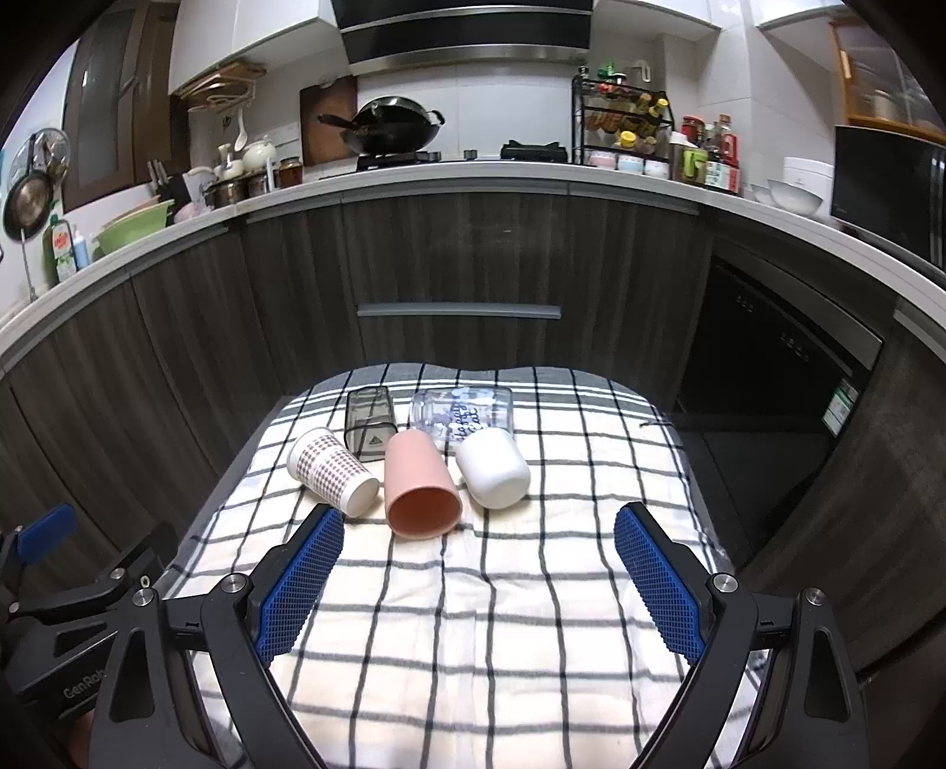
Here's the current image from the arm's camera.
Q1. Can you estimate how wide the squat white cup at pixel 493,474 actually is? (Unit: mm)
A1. My estimate is 64 millimeters.

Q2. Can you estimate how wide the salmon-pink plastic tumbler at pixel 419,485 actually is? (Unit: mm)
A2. My estimate is 64 millimeters.

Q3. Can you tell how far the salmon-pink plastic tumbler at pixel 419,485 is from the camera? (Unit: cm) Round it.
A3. Roughly 31 centimeters from the viewpoint.

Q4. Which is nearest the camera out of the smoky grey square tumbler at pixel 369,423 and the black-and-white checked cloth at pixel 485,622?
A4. The black-and-white checked cloth is closer to the camera.

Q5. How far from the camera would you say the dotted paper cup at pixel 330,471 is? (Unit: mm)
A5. Somewhere near 349 millimeters.

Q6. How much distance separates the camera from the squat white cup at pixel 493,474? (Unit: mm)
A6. The squat white cup at pixel 493,474 sits about 351 millimeters away.

